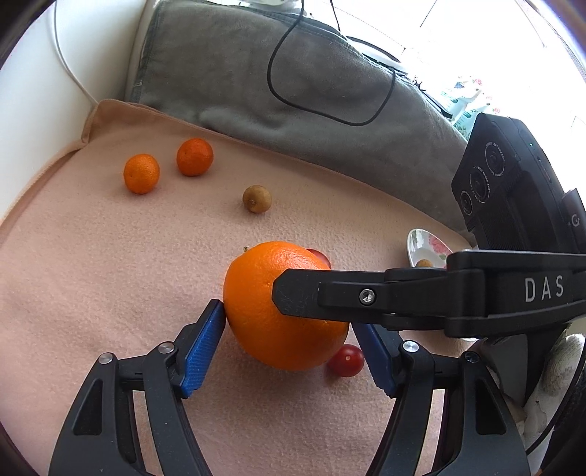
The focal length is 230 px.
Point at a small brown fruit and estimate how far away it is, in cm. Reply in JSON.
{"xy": [257, 199], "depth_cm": 20.3}
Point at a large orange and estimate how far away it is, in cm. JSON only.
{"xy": [264, 286], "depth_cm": 9.9}
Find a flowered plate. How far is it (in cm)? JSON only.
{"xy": [426, 245], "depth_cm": 29.3}
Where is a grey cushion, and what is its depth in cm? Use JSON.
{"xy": [293, 73], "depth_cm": 21.3}
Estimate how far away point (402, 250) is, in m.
0.29
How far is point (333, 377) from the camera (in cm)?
13.7
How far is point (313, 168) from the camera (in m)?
0.31
